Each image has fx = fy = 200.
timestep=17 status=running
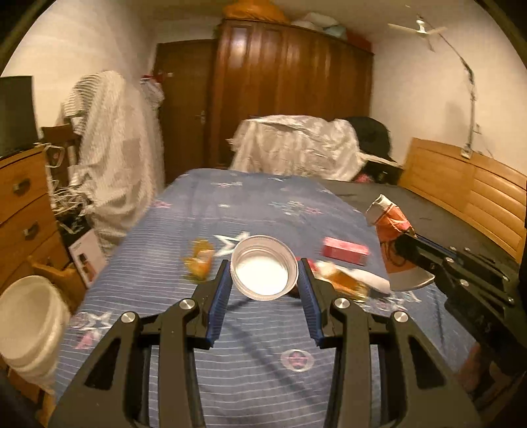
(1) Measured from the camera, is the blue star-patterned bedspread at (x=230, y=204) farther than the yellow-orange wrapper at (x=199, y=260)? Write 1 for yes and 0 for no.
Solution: 1
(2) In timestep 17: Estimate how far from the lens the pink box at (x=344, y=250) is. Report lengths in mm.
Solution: 500 millimeters
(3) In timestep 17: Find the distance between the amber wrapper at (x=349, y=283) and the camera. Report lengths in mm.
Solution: 340 millimeters
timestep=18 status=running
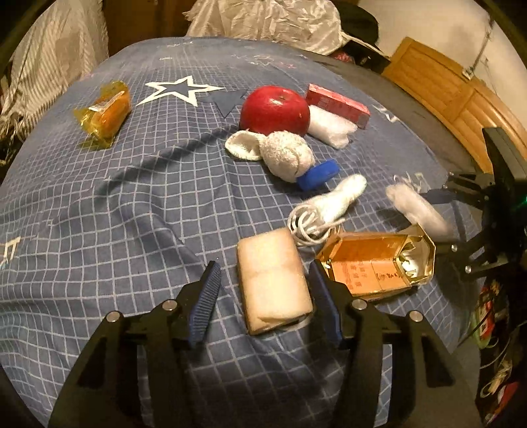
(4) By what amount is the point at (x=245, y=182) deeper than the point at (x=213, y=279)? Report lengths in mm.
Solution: 66 millimeters
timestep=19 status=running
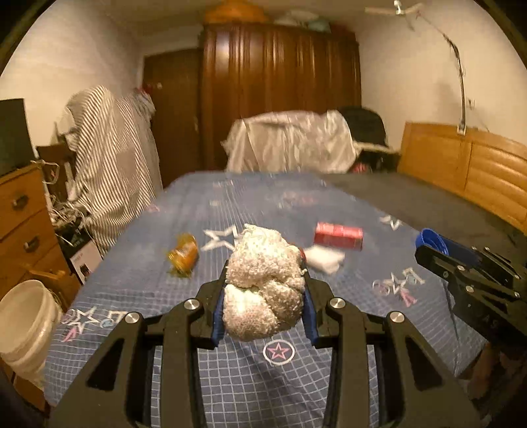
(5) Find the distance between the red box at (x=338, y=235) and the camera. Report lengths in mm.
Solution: 480 millimeters
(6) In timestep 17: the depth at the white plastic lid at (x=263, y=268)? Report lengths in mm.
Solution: 122 millimeters
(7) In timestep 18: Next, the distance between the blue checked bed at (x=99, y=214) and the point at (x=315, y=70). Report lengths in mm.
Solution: 730 millimeters
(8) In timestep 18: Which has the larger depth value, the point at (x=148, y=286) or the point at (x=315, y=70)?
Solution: The point at (x=315, y=70)
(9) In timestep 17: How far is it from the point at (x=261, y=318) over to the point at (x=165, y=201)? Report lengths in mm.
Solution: 573 millimeters
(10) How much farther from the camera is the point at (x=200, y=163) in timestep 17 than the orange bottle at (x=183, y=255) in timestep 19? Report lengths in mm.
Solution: 2059 millimeters
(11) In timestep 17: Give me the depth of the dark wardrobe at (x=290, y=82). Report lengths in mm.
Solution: 1756 millimeters
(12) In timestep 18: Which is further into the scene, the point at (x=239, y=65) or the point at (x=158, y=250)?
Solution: The point at (x=239, y=65)
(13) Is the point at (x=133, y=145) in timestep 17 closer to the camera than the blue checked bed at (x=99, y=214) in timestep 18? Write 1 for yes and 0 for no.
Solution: 0
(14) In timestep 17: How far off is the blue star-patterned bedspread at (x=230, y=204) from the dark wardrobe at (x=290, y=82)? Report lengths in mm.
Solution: 1754 millimeters
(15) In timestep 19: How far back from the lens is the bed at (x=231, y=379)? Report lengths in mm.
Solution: 185 millimeters
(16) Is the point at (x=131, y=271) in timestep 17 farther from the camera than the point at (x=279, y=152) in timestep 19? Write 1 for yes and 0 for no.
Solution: 0
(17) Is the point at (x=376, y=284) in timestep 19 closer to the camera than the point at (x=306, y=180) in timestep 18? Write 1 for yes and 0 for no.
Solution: 0
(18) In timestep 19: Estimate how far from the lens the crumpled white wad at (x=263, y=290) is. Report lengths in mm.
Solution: 81 millimeters
